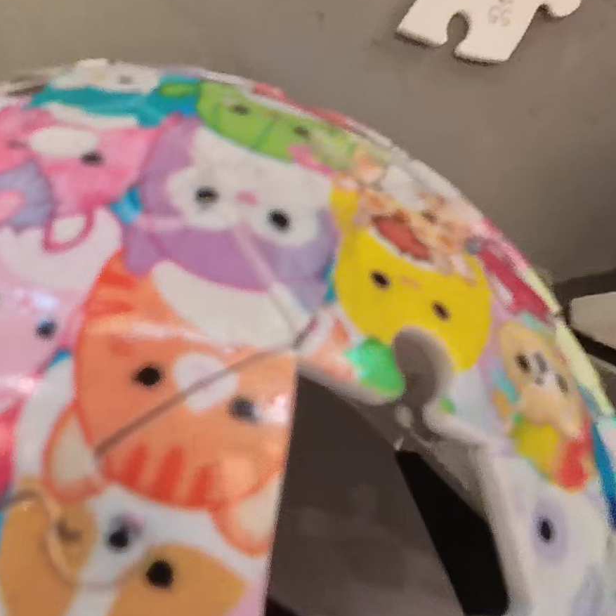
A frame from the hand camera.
what is distance of pixel column 421, row 149 to the camera
Give it in mm.
Answer: around 151 mm
Check the photo: how much farther is pixel column 278, row 10 than pixel column 83, row 549? Give it in mm.
Answer: around 102 mm
How far off is pixel column 202, row 78 from whoever took this picture? Give it in mm.
Answer: around 74 mm
